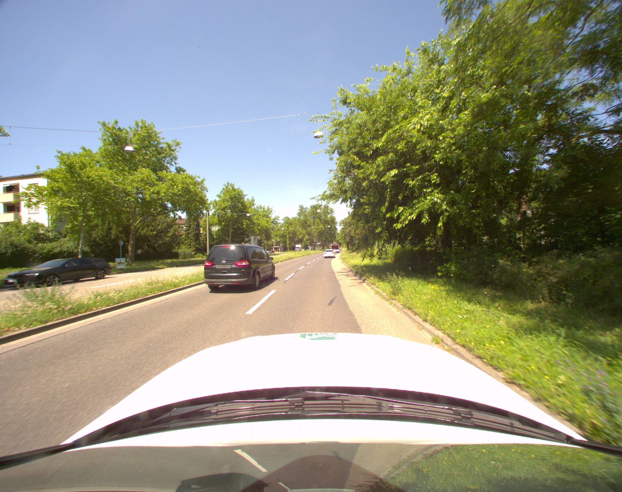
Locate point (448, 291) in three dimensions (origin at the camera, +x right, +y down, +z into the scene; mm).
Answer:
(3792, 1299, 6613)

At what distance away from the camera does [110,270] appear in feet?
51.9

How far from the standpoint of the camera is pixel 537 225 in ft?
23.9

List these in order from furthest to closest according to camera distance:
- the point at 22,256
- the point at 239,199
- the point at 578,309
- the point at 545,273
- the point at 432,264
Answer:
the point at 239,199 → the point at 22,256 → the point at 432,264 → the point at 545,273 → the point at 578,309

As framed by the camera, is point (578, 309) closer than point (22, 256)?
Yes

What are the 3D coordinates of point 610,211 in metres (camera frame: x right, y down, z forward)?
(7.32, -0.82, 5.76)

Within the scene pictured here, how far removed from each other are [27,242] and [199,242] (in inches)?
1205

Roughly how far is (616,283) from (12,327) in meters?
10.6

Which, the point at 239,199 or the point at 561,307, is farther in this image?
the point at 239,199

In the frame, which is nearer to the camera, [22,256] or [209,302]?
[209,302]

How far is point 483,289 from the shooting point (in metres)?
6.79

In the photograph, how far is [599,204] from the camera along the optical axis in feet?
20.4

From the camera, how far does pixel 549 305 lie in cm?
499

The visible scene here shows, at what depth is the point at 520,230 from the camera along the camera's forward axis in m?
9.80

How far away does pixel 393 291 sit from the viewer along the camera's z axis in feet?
20.9

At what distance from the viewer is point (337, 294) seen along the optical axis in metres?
7.89

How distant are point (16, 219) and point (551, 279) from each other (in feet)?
178

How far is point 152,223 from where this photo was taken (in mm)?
38727

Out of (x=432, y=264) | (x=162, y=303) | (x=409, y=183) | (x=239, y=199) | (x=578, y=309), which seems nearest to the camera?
(x=578, y=309)

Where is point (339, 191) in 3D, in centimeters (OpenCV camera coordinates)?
(114, -248, 1102)

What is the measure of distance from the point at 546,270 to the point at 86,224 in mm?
31482

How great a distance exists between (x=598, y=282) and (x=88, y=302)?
10.5 m

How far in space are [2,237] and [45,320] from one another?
126ft
